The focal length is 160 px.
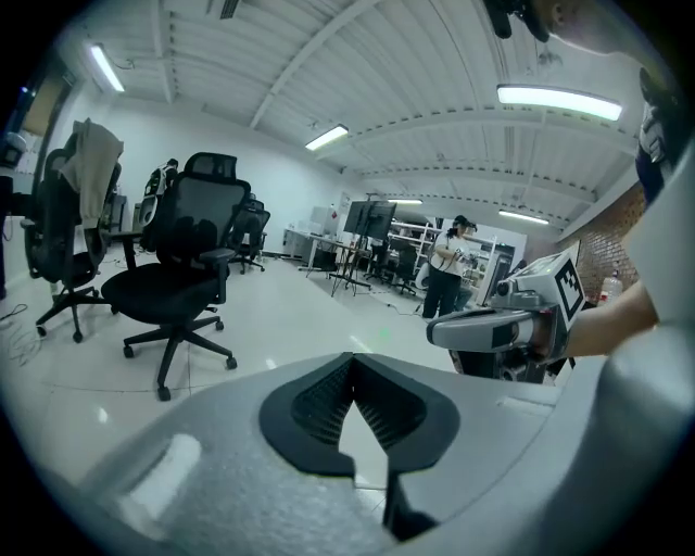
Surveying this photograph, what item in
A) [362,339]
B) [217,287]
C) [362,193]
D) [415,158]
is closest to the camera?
[217,287]

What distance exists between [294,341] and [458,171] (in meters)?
3.936

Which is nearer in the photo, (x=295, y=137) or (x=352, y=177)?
(x=295, y=137)

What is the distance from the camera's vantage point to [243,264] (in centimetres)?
220.6

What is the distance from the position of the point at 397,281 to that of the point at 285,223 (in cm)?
313.3

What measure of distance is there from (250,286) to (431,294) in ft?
7.699

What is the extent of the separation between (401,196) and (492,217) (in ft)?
9.237

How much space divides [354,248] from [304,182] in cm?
256.9

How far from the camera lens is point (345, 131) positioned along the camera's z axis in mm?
2037

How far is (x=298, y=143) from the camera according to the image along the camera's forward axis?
315.4cm

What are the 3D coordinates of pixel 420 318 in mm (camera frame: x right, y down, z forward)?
(1033, 653, 2238)

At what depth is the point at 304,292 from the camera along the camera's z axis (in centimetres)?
211.9

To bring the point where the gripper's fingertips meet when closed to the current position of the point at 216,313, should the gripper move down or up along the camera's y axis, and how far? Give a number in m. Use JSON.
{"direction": "down", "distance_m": 0.262}

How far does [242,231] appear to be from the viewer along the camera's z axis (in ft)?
6.377

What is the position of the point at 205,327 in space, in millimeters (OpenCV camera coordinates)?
(-989, 369, 889)

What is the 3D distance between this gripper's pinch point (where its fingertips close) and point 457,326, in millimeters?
90

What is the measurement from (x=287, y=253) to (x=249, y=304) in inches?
108.24

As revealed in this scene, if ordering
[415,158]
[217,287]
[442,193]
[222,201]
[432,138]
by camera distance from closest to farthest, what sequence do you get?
[217,287]
[222,201]
[432,138]
[415,158]
[442,193]

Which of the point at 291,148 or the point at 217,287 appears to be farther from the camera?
the point at 291,148

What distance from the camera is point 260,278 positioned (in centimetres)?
213.9

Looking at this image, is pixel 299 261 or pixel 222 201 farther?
pixel 299 261

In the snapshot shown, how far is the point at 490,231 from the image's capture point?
150.00 inches

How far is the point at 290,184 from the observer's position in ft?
11.181

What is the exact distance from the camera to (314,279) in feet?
9.304

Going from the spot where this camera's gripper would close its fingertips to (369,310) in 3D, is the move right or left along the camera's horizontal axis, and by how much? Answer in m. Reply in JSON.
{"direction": "right", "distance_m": 0.256}

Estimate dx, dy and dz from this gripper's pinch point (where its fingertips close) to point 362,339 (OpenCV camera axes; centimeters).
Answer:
(10.1, 52.1, 127.0)

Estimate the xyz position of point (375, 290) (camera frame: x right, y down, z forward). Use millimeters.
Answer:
(503, 326, 3198)
